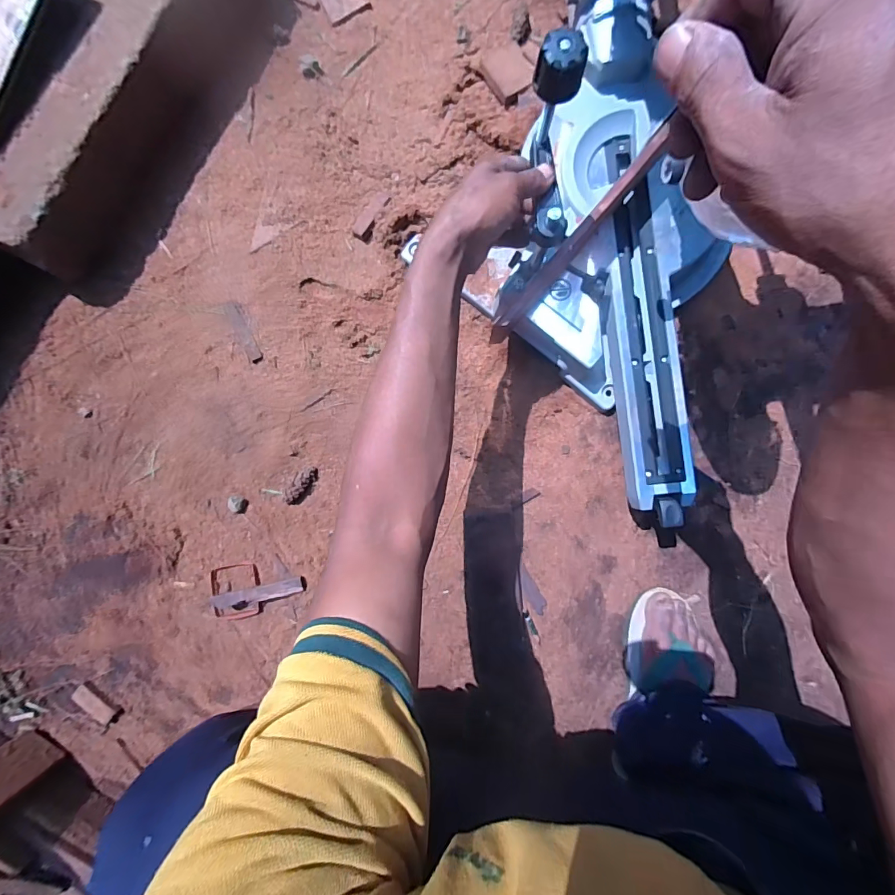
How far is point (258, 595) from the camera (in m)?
0.574
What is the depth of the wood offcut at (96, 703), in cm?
60.2
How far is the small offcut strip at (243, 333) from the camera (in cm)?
59.8
